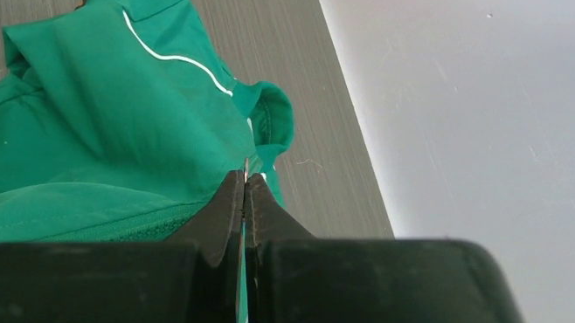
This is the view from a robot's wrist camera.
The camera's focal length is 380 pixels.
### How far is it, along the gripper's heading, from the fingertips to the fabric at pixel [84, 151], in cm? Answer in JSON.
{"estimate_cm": 6.9}

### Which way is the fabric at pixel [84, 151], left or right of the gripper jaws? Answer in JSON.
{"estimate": "left"}

